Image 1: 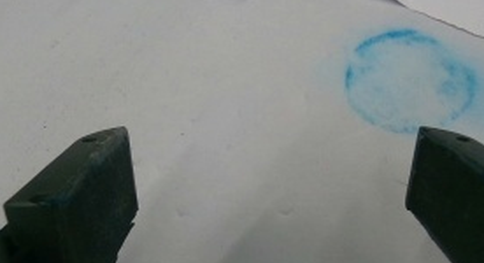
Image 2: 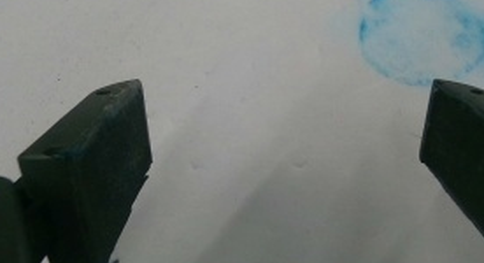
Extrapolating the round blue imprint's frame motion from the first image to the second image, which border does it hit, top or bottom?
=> top
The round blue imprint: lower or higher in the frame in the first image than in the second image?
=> lower
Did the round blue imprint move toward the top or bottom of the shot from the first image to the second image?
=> top
